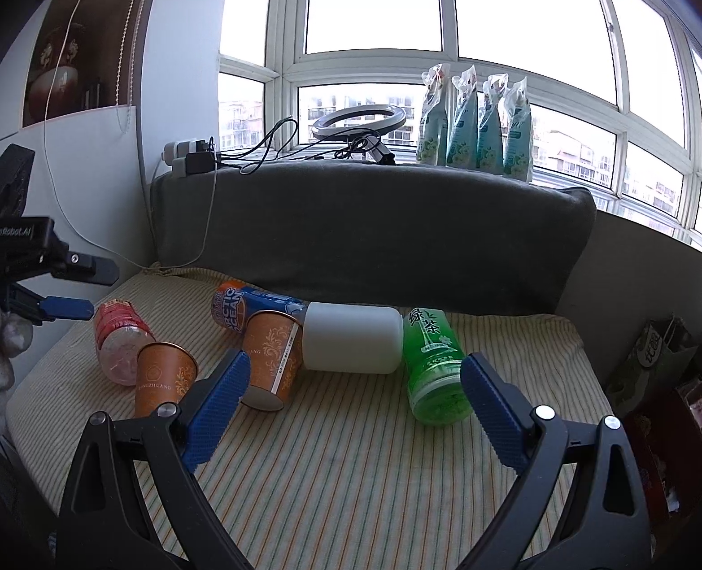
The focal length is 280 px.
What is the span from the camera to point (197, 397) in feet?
0.249

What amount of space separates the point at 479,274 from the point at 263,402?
34.6 cm

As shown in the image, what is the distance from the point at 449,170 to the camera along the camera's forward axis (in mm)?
356

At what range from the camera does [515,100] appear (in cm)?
39.9

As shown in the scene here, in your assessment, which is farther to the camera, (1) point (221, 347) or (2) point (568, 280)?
(2) point (568, 280)

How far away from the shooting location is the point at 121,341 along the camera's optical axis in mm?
221

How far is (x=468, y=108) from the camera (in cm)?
42.6

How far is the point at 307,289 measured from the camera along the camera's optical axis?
0.457 metres

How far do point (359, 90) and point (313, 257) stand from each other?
959 mm

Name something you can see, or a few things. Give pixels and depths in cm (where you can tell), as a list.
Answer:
- ring light (357, 122)
- grey backrest (373, 237): 40.4 cm
- white cup (353, 339): 26.0 cm
- green tea bottle (433, 371): 21.7 cm

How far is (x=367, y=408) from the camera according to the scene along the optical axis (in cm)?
25.0

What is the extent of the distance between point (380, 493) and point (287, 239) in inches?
14.75

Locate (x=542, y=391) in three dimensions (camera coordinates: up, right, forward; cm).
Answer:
(-12.1, 21.3, 23.8)

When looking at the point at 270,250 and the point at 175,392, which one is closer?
the point at 175,392

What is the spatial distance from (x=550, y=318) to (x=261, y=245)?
1.572ft

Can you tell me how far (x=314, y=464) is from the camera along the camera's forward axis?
196 millimetres

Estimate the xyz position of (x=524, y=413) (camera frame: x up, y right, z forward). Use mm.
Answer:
(-40, 54, 67)

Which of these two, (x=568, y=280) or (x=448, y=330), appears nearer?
(x=448, y=330)
